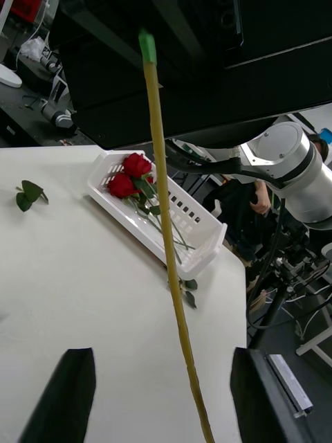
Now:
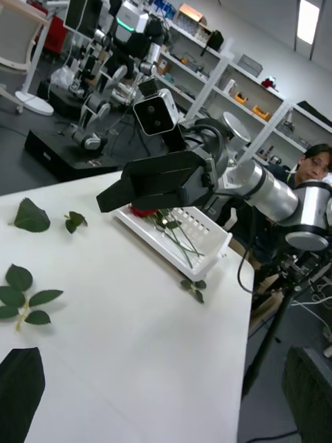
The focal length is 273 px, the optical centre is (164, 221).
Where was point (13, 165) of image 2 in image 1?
out of view
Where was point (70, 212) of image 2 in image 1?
[23, 182]
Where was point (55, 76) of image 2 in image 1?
[26, 47]
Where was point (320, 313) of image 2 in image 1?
[292, 312]
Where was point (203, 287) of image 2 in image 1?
[194, 288]
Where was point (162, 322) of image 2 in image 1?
[146, 337]
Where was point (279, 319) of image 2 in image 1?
[268, 322]
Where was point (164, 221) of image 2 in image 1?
[148, 206]
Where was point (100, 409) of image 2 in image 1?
out of view
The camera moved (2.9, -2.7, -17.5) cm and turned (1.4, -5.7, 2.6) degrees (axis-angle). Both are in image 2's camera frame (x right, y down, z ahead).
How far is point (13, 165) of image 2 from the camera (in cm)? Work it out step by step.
Same point in image 1: out of view, so can't triangulate
Depth by eye ≈ 214.8 cm
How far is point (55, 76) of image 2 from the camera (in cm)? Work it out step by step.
Same point in image 1: (26, 47)
Lens distortion: small
Corrected for the turn = (26, 47) rotated by (-1.4, 5.7, -2.6) degrees = (53, 69)
Parallax in y = 69 − 76 = -7 px, too small to triangulate
Depth by eye ≈ 412.2 cm
